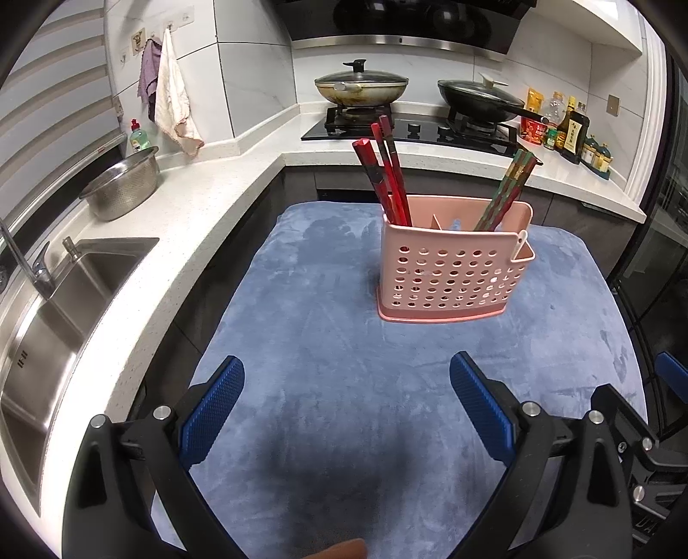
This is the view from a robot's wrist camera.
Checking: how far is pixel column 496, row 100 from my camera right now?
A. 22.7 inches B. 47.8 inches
A. 22.7 inches
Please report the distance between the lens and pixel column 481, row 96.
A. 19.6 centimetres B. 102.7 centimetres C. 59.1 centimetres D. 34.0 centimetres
C. 59.1 centimetres
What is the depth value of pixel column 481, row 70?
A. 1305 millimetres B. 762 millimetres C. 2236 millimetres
B. 762 millimetres
